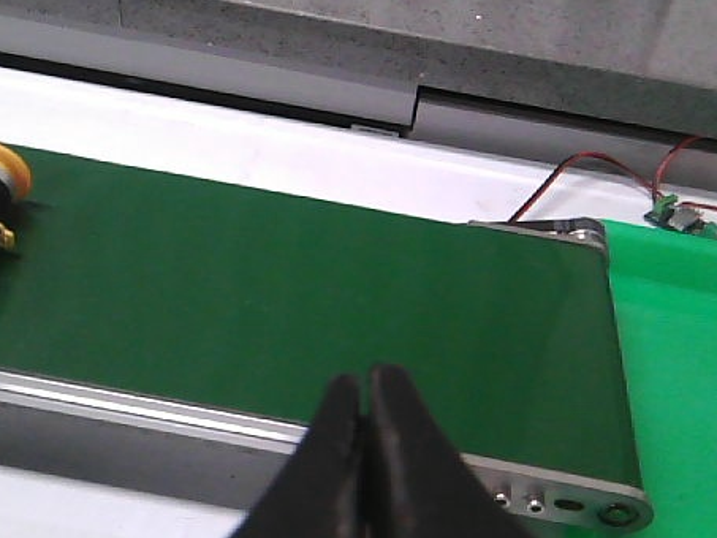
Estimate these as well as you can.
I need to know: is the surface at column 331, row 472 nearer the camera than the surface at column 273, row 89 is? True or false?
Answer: True
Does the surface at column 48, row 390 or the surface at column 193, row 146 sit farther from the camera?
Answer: The surface at column 193, row 146
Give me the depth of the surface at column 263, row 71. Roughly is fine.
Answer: 585 millimetres
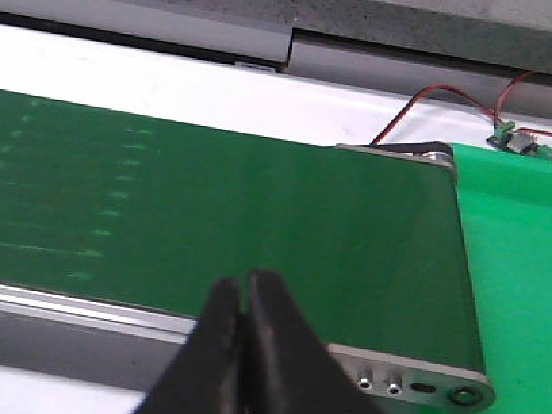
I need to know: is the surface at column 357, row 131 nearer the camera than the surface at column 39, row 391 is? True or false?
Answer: False
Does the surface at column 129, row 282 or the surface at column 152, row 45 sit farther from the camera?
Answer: The surface at column 152, row 45
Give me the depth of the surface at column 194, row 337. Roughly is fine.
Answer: 91 millimetres
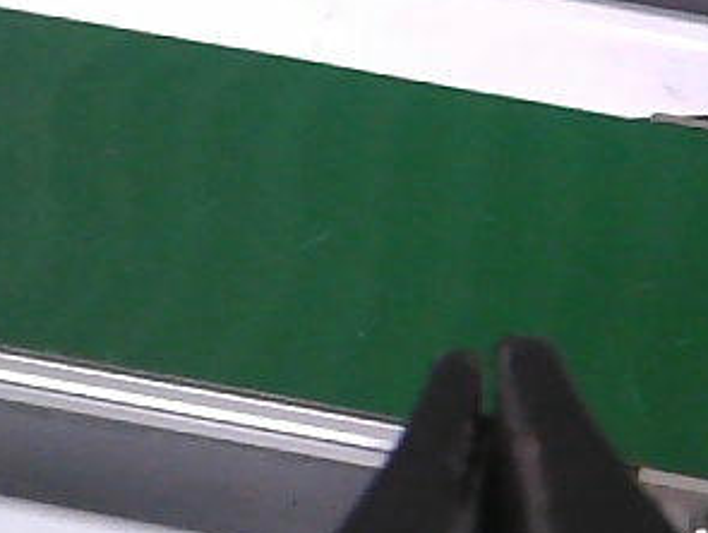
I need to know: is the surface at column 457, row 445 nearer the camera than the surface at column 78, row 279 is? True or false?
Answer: True
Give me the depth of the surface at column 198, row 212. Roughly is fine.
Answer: 373 millimetres
